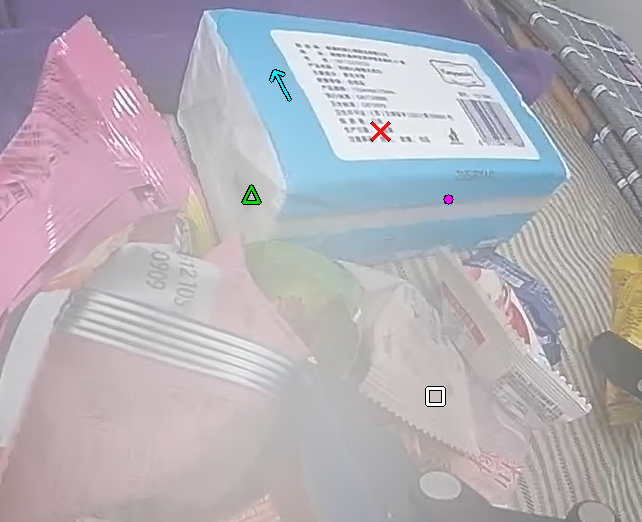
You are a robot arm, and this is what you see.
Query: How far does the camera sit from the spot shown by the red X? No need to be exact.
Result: 19 centimetres
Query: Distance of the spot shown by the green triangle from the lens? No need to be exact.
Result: 18 centimetres
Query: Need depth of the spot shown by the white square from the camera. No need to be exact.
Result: 17 centimetres
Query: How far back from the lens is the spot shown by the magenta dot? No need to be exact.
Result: 21 centimetres
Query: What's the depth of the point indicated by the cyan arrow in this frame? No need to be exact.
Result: 18 centimetres
